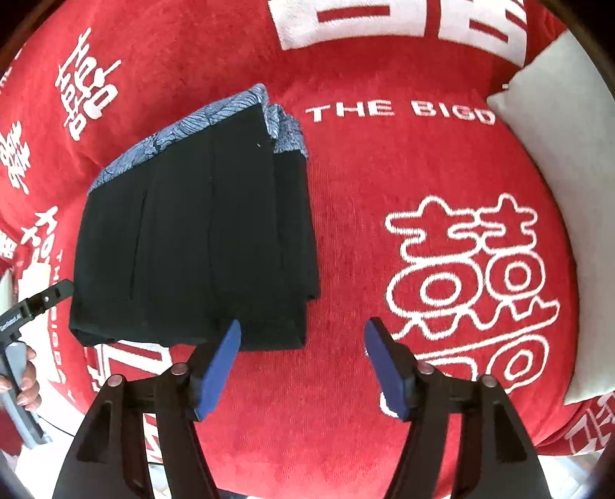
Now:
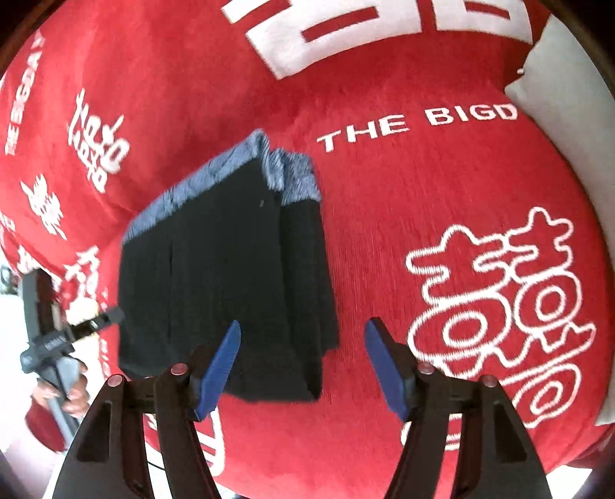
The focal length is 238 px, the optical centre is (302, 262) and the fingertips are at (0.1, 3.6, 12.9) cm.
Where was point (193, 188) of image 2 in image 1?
[183, 129]
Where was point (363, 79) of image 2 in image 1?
[358, 66]
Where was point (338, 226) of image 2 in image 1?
[321, 185]
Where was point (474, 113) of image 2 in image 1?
[456, 112]
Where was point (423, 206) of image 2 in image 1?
[404, 177]
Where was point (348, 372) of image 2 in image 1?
[325, 328]
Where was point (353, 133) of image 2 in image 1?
[342, 109]
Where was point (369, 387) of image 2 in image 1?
[347, 345]
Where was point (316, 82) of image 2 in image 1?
[315, 61]
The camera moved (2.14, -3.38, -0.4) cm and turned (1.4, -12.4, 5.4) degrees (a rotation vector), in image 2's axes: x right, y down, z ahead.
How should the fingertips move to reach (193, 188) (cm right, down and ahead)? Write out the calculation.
Same point in image 1: (183, 129)
Lens distortion: too large to triangulate
Depth by eye ~ 18.2 cm
Right of the camera ~ -9.3 cm
Down from the camera ~ -6.4 cm
Offset = (right, down, depth) - fingertips = (-9.3, -6.4, 18.2) - (0.1, 3.6, 12.9) = (-9.4, -10.0, 5.3) cm
Between the fingers? no
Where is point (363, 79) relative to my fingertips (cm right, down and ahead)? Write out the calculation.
Same point in image 1: (358, 66)
Lens distortion: too large to triangulate
Depth by eye ~ 18.7 cm
Right of the camera ~ 6.3 cm
Down from the camera ~ -19.1 cm
Offset = (right, down, depth) - fingertips = (6.3, -19.1, 18.7) - (0.1, 3.6, 12.9) = (6.2, -22.7, 5.8) cm
Between the fingers? no
